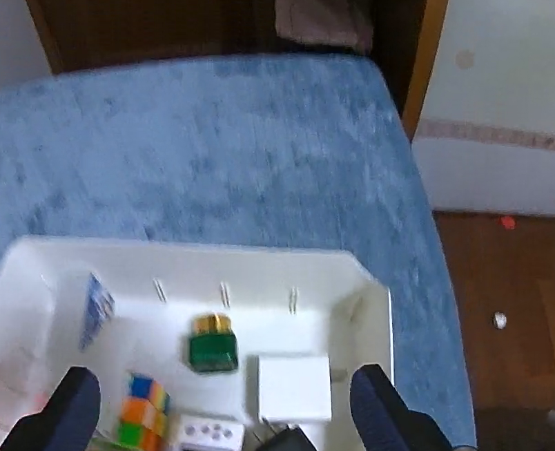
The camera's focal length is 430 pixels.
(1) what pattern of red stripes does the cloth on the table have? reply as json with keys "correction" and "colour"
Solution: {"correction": "the cloth doesn't have red stripes, it's a mottled blue", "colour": "blue"}
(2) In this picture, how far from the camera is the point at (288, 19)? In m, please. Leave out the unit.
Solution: 1.065
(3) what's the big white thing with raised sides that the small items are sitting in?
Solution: a white tray or bin
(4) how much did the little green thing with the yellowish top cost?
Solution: can't tell from a photo
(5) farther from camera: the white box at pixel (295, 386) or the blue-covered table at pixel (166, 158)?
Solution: blue-covered table
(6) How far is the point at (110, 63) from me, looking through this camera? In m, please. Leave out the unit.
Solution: 1.494
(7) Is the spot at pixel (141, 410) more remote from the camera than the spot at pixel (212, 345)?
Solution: no
